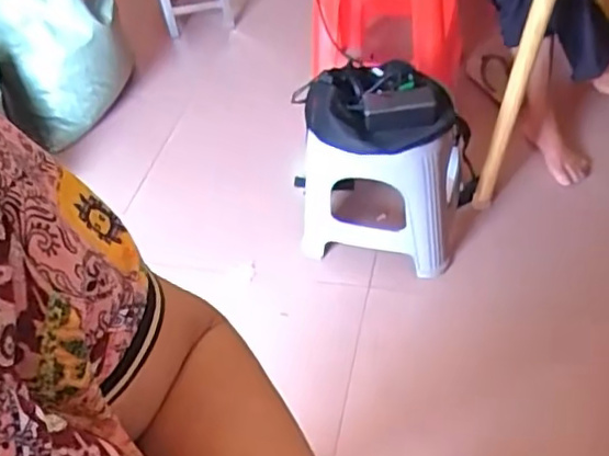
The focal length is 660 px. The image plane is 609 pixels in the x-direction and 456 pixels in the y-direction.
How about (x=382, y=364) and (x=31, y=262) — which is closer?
(x=31, y=262)

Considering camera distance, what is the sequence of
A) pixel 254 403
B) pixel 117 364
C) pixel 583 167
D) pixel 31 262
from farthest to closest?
pixel 583 167 > pixel 254 403 > pixel 117 364 > pixel 31 262

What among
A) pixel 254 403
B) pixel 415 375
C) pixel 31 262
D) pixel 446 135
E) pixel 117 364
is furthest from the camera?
pixel 415 375

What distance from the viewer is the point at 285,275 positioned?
144.0 centimetres

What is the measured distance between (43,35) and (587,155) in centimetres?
127.5

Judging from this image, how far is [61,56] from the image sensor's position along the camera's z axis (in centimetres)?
157.6

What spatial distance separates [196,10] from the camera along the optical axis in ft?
6.517

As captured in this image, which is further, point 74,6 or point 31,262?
point 74,6

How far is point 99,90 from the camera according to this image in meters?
1.699

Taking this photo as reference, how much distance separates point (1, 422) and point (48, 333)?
43 millimetres

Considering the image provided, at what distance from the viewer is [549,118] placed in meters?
1.504

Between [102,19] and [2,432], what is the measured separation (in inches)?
61.72

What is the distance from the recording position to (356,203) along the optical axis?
59.89 inches

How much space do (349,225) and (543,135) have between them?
537mm

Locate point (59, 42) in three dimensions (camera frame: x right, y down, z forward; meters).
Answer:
(-0.562, -0.429, 1.541)

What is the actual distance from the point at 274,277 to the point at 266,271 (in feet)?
0.080

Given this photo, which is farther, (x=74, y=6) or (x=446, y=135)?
(x=74, y=6)

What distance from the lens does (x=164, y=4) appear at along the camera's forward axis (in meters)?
1.956

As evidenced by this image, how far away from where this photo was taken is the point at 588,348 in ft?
3.905

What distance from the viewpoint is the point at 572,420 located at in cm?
115.1

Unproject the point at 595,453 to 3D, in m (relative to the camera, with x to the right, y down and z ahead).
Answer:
(0.494, 0.383, 1.106)

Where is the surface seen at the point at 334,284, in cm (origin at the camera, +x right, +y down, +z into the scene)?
(6.3, 11.8, 138.0)

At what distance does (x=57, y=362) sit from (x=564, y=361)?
3.656 feet
